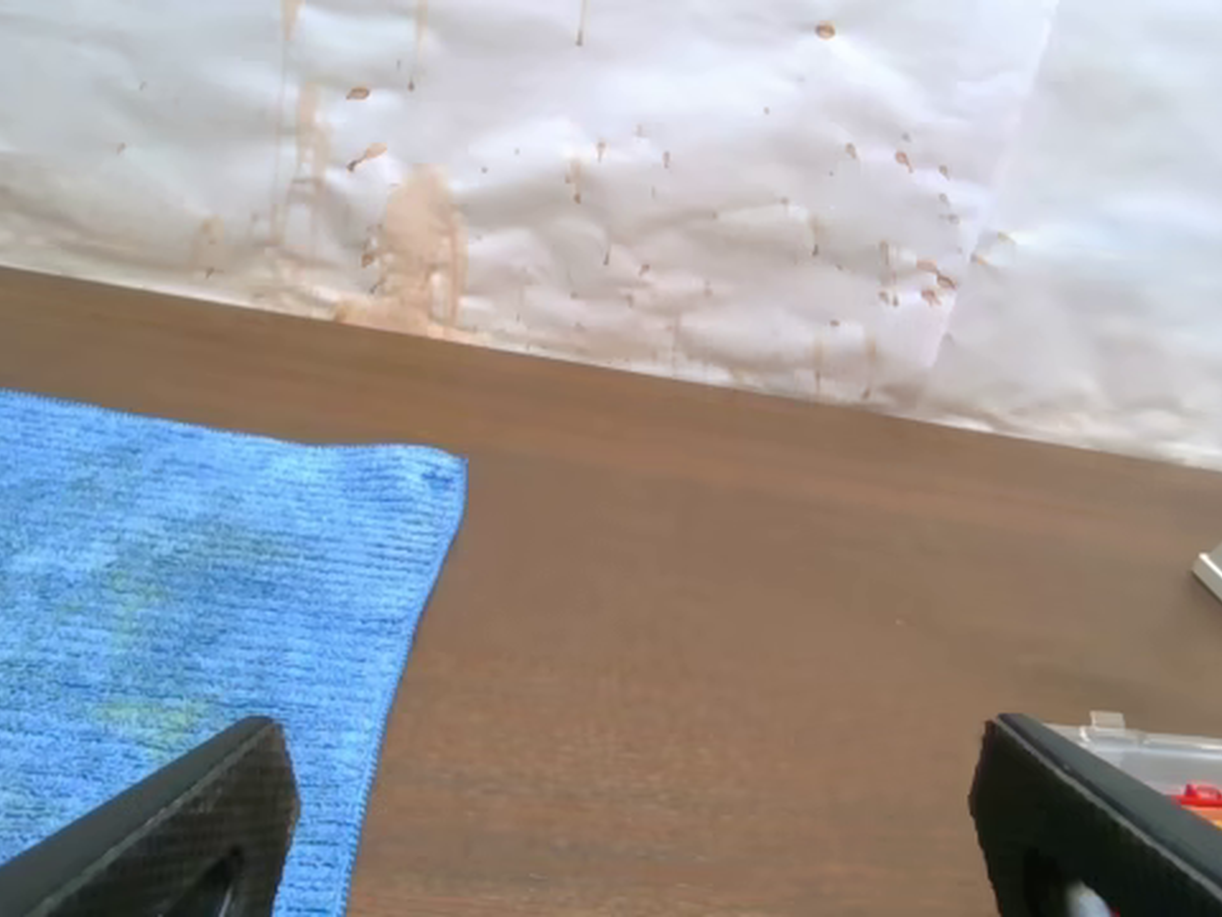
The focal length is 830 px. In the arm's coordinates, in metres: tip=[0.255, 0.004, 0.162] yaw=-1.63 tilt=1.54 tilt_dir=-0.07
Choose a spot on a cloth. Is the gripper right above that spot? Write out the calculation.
Cloth: pixel (113, 576)
Spot straight below the gripper: below the picture
Error right in the picture ≈ -0.185 m
Error up in the picture ≈ 0.185 m
Picture right, in the arm's axes = (cos(yaw), sin(yaw)) = (cos(-1.63), sin(-1.63)) = (-0.059, -0.998)
Picture up, in the arm's axes = (-sin(yaw), cos(yaw)) = (0.998, -0.059)
Move = error right × picture right + error up × picture up = -0.185 × (-0.059, -0.998) + 0.185 × (0.998, -0.059) = (0.196, 0.174) m
Goal = tip + move = (0.255, 0.004) + (0.196, 0.174) = (0.451, 0.178) m
Distance to move = √(0.196² + 0.174²) = 0.262 m
Lined up (within 0.02 m)? 0.262 ≥ 0.02, so no
